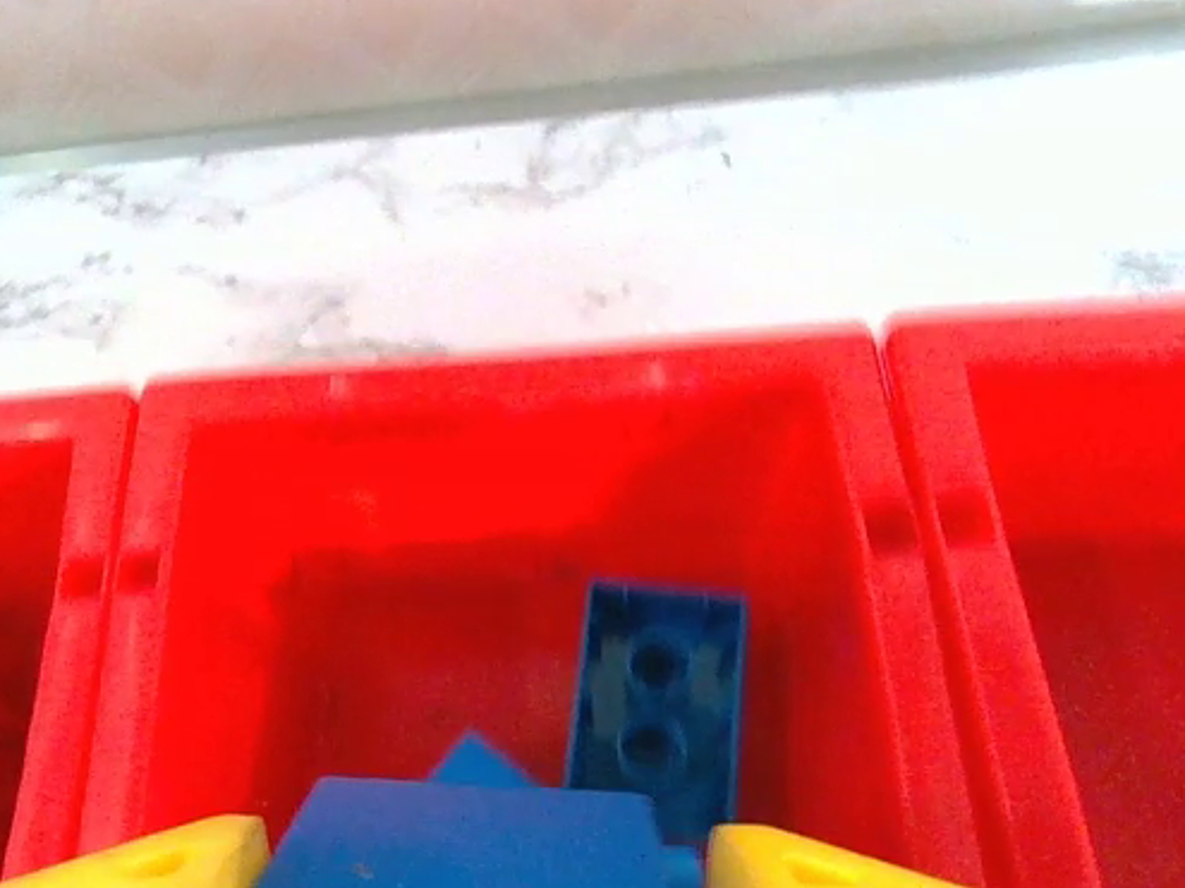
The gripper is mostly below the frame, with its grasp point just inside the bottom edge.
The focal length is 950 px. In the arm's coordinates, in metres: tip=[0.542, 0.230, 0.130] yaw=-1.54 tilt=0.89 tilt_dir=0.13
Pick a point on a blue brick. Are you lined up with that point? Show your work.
Blue brick: at (475, 764)
Spot straight below the gripper: (489, 871)
Error right in the image ~ -0.013 m
Error up in the image ~ 0.024 m
Image right, in the arm's axes = (cos(yaw), sin(yaw)) = (cos(-1.54), sin(-1.54)) = (0.031, -1.000)
Image up, in the arm's axes = (-sin(yaw), cos(yaw)) = (1.000, 0.031)
Move = error right * image right + error up * image up = -0.013 * (0.031, -1.000) + 0.024 * (1.000, 0.031) = (0.024, 0.014) m
Target = tip + move = (0.542, 0.230) + (0.024, 0.014) = (0.566, 0.244) m
Length of the move = sqrt(0.024**2 + 0.014**2) = 0.028 m
Lined up (within 0.02 m)? 0.028 >= 0.02, so no
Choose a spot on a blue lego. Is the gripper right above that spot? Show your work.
Blue lego: at (661, 657)
Spot straight below the gripper: (489, 871)
Error right in the image ~ 0.022 m
Error up in the image ~ 0.046 m
Image right, in the arm's axes = (cos(yaw), sin(yaw)) = (cos(-1.54), sin(-1.54)) = (0.031, -1.000)
Image up, in the arm's axes = (-sin(yaw), cos(yaw)) = (1.000, 0.031)
Move = error right * image right + error up * image up = 0.022 * (0.031, -1.000) + 0.046 * (1.000, 0.031) = (0.047, -0.021) m
Target = tip + move = (0.542, 0.230) + (0.047, -0.021) = (0.589, 0.209) m
Length of the move = sqrt(0.047**2 + (-0.021)**2) = 0.051 m
Lined up (within 0.02 m)? 0.051 >= 0.02, so no
